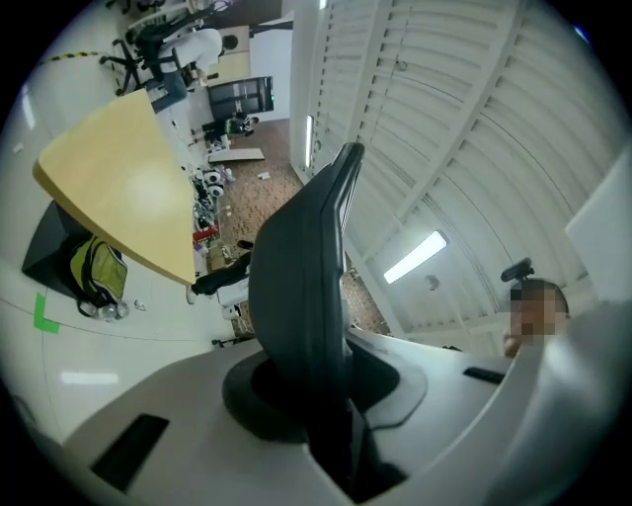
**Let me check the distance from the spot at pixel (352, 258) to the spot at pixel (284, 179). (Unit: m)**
approx 2.769 m

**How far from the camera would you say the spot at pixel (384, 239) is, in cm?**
I'd estimate 221.9 cm.

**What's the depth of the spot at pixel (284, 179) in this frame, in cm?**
Close to 375.6 cm.

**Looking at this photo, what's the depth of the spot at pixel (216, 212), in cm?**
I'd say 300.9 cm.

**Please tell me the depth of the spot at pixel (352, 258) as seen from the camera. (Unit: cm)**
Looks like 282.1 cm.

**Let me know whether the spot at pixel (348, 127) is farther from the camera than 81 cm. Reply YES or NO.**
YES

